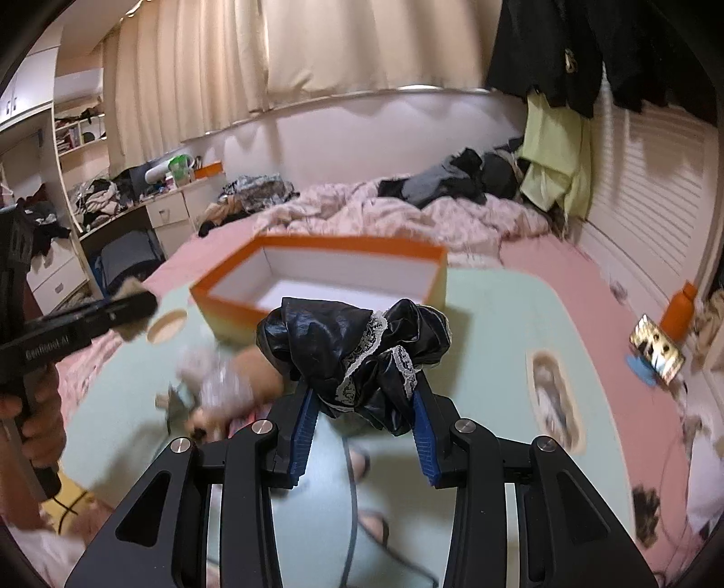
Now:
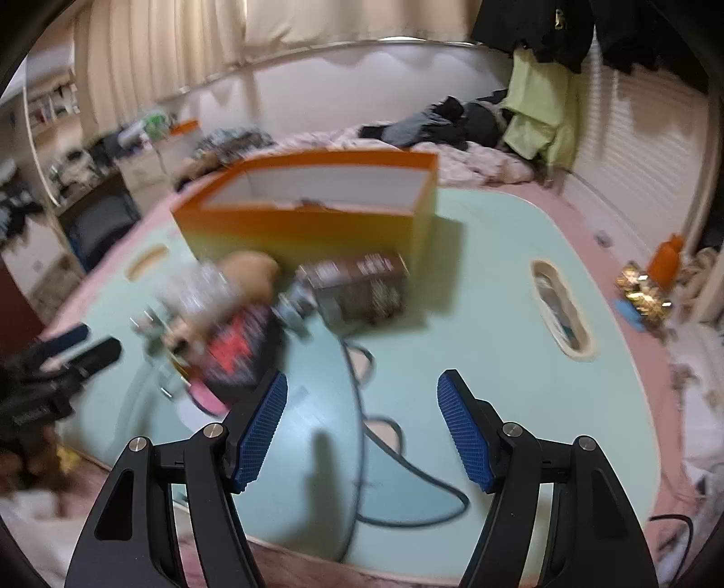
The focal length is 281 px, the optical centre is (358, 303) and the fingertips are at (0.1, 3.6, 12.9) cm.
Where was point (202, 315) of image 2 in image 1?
[219, 410]
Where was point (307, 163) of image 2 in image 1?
[322, 247]
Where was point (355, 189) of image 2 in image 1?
[368, 277]
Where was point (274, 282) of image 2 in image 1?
[286, 382]
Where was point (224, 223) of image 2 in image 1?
[240, 315]
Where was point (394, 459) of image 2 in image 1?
[379, 546]
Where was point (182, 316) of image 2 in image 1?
[200, 405]
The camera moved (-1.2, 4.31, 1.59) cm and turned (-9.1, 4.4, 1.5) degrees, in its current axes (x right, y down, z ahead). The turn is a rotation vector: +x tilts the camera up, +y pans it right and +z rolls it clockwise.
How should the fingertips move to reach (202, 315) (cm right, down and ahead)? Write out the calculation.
Match in image 1: (219, 410)
Lens distortion: too large to triangulate
Estimated depth ≈ 15.3 cm
Right of the camera ≈ -9.6 cm
Down from the camera ≈ 0.7 cm
From the fingertips = (right, down, depth) - fingertips = (-9.6, 0.7, 15.3) - (0.1, 3.6, 12.9) = (-9.7, -2.9, 2.4) cm
Is that point where the fingertips would close? no
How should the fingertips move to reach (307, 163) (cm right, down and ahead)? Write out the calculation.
Match in image 1: (322, 247)
Lens distortion: too large to triangulate
Estimated depth ≈ 27.4 cm
Right of the camera ≈ -5.5 cm
Down from the camera ≈ -15.2 cm
From the fingertips = (right, down, depth) - fingertips = (-5.5, -15.2, 27.4) - (0.1, 3.6, 12.9) = (-5.6, -18.8, 14.5) cm
Is that point where the fingertips would close? no
